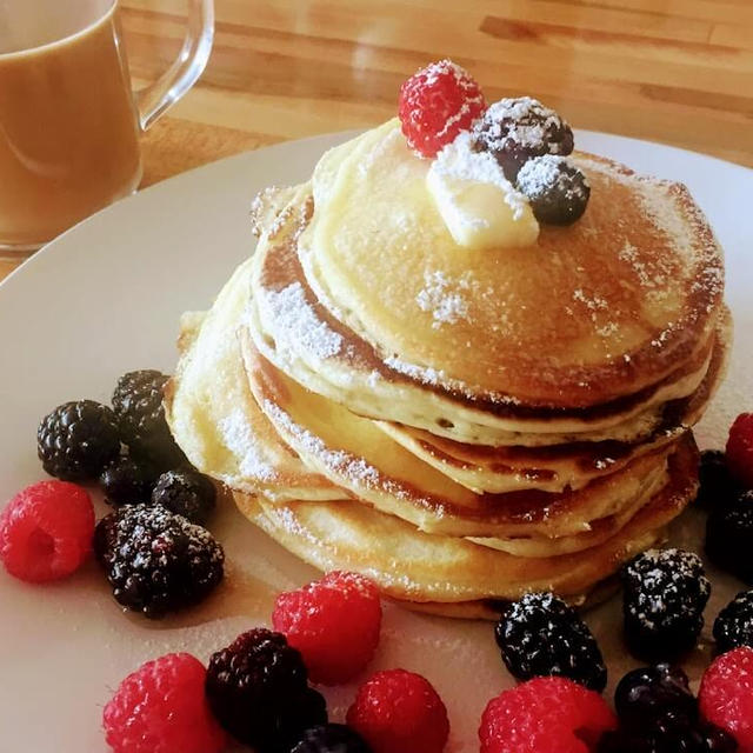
What is the distance between the camera and the top pancake at (514, 298)? Reply in plain English. 0.309 m from the camera.
Find the distance between the blackberry at (157, 559) and the camera. Reply in plain English. Approximately 0.319 m.
What is the Euclidean distance between the blackberry at (157, 559) and the pat of butter at (479, 199)? Reply in plain English. Looks like 0.102 m.
How far is the pat of butter from me, looking through this camera? Reply in plain English. 0.313 m or so.
Work out how far point (4, 202) is from the camera's viewpoint. Reply in plain English. Close to 0.423 m.
What's the distance from my viewpoint to point (138, 208)? Reply in plain English. 0.418 m or so.
